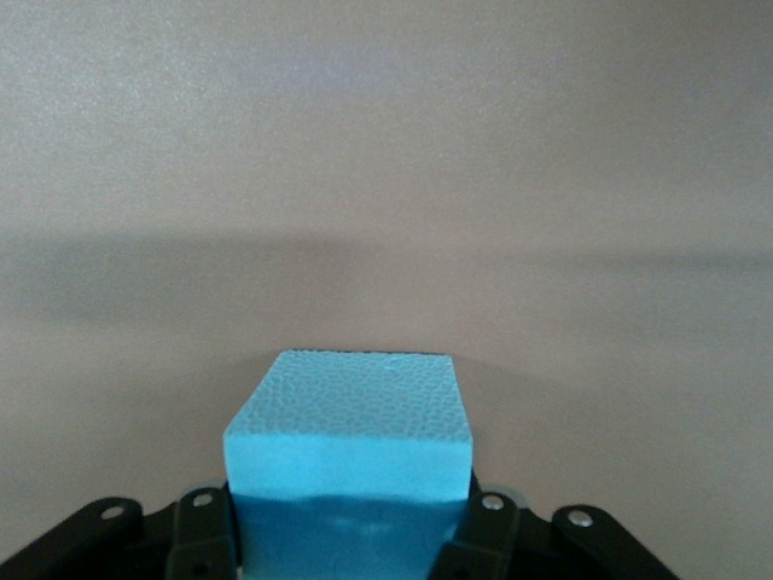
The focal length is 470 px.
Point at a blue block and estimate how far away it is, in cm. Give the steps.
Pixel: (350, 444)
Endpoints: (226, 465), (471, 465)
Span in the image = 471 - 226 = 245 px
True span ≈ 5.8 cm
Distance = focal length · true span / span in the image = 470 · 5.8 / 245 = 11.1 cm
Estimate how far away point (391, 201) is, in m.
0.150
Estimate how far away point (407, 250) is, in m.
0.154
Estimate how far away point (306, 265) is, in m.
0.155
